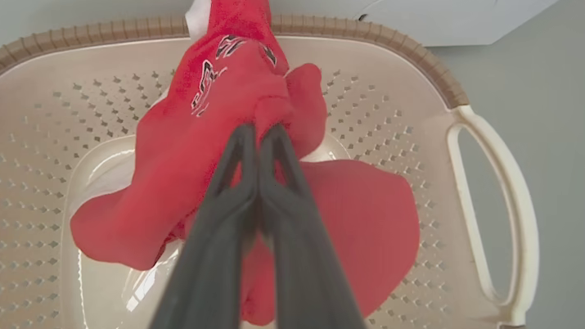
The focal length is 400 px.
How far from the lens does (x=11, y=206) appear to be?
0.25 m

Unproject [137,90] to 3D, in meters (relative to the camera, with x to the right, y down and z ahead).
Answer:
(-0.111, -0.053, 0.278)

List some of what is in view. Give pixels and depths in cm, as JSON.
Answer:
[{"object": "basket", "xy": [400, 44], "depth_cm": 23.9}]

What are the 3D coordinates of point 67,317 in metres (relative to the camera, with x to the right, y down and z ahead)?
(-0.170, 0.116, 0.307)

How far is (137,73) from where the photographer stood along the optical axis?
25.7cm

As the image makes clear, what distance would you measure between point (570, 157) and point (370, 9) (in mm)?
280

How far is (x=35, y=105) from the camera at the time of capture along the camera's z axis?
0.24 meters

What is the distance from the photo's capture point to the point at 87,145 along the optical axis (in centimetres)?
32.3

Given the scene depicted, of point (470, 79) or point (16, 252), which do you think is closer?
point (16, 252)

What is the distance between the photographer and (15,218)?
25.7 cm

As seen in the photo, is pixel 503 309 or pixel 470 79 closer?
pixel 503 309

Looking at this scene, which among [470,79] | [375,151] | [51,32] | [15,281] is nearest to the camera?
[51,32]

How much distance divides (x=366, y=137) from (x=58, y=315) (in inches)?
10.57

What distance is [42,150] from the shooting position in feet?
0.91

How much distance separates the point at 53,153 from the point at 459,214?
0.28m

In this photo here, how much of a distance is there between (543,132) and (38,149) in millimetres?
459

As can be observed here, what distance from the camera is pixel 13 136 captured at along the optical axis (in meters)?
0.24

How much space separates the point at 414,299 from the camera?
0.28 m
